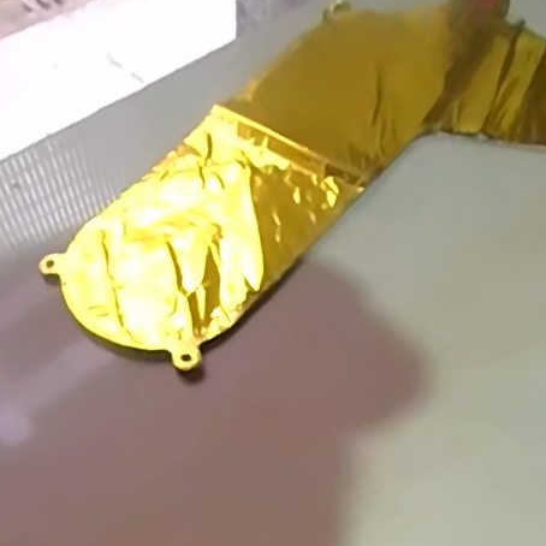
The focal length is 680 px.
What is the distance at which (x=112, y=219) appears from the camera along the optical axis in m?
0.429

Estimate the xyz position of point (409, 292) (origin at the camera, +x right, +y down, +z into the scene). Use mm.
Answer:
(77, 13, 402)

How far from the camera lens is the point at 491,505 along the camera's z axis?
33.3 centimetres

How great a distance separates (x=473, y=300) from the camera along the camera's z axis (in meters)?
0.401

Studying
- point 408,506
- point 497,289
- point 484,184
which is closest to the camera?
point 408,506

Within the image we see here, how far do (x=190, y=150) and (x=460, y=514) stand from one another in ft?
0.934

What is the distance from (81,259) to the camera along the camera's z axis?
409 millimetres

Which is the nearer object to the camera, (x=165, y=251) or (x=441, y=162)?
(x=165, y=251)

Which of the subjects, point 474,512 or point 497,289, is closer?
point 474,512

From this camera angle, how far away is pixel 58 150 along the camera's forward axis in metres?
0.525

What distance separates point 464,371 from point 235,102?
0.846 feet

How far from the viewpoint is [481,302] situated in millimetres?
401

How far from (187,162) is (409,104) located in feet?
0.527

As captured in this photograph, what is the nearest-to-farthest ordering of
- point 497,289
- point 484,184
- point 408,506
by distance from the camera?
point 408,506 → point 497,289 → point 484,184

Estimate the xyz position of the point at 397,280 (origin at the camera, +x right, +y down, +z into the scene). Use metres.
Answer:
(0.070, 0.006, 0.405)

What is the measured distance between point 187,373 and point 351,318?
0.099 m

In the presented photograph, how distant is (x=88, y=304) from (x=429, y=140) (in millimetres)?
251

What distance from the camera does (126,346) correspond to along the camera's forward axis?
371 millimetres

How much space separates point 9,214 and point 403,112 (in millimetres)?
318

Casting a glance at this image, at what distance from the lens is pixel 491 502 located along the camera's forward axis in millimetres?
335

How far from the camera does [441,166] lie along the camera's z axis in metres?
0.459

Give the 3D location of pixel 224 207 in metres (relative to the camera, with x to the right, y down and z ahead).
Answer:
(-0.032, -0.040, 0.442)

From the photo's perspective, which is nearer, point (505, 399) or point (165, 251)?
point (505, 399)
